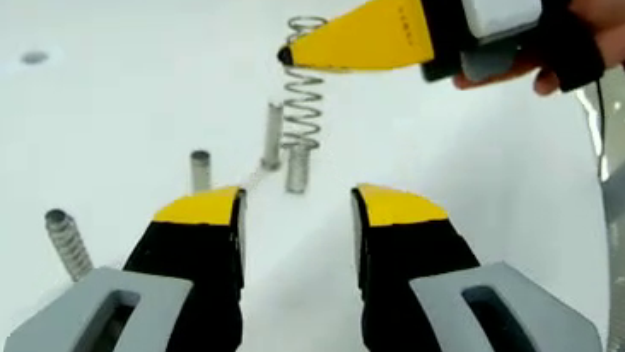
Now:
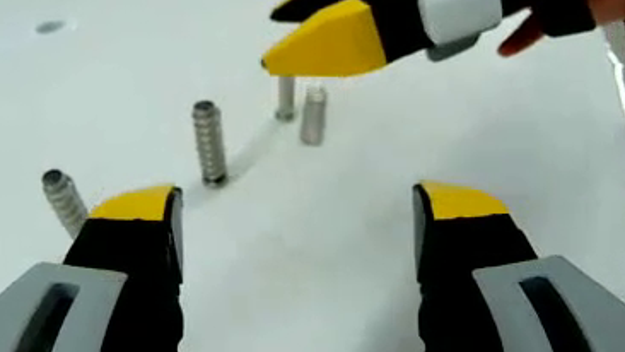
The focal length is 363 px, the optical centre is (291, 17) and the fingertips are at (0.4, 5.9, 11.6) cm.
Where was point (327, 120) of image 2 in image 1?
[310, 169]
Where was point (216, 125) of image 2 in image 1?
[210, 174]
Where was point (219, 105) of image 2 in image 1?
[212, 154]
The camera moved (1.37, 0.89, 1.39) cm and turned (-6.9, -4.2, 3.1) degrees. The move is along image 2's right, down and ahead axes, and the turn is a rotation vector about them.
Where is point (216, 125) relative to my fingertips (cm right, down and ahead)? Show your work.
Same point in image 1: (210, 174)
Lens distortion: large, but it has little effect on this depth
Corrected for the turn = (210, 174) rotated by (6.9, 4.2, -3.1) degrees = (247, 126)
Shift in x = 247 - 216 = 31 px
Pixels from centre = 247 - 291 = -44 px
Depth = (focal length · move right - pixels from centre · move ahead) / shift = (363 · 1.37 - (-44) · 1.39) / 31 = (497.31 - (-61.16)) / 31 = 558.47 / 31 = 18.0 cm
Right of the camera ≈ -3.9 cm
Down from the camera ≈ 5.6 cm
Offset = (right, down, depth) - fingertips = (-3.9, 5.6, 18.0) - (0.4, 5.9, 11.6) = (-4.3, -0.3, 6.4) cm
Between the fingers? no
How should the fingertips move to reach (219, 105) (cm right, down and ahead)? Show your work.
Same point in image 1: (212, 154)
Lens distortion: too large to triangulate
Estimated depth ≈ 27.4 cm
Right of the camera ≈ -5.6 cm
Down from the camera ≈ 6.8 cm
Offset = (right, down, depth) - fingertips = (-5.6, 6.8, 27.4) - (0.4, 5.9, 11.6) = (-6.0, 0.9, 15.8) cm
Between the fingers? no
